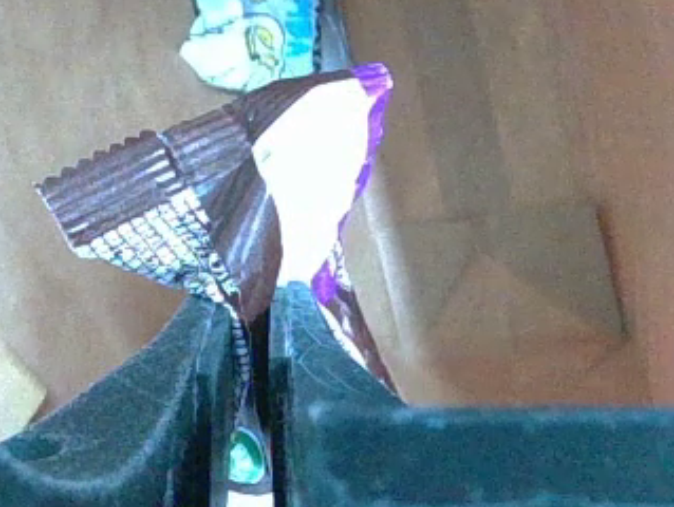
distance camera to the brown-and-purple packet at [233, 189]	13.8 cm
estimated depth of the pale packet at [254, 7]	36.6 cm
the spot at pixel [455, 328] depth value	44.8 cm
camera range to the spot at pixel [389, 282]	43.6 cm
